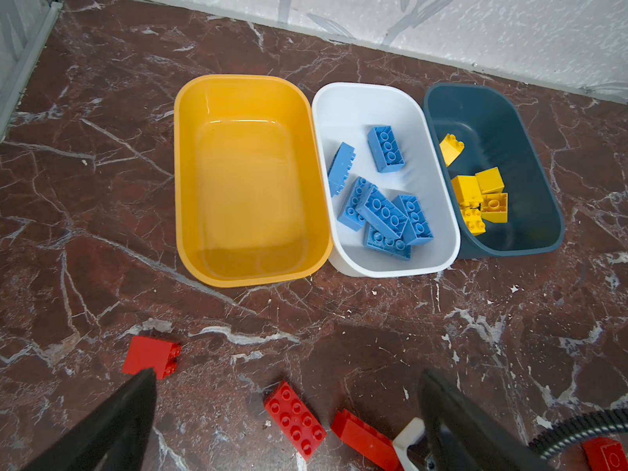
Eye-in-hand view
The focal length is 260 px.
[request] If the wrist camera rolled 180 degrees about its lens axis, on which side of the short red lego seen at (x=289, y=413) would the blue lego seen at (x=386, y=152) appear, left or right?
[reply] left
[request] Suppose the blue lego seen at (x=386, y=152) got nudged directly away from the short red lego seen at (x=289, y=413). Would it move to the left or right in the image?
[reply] right
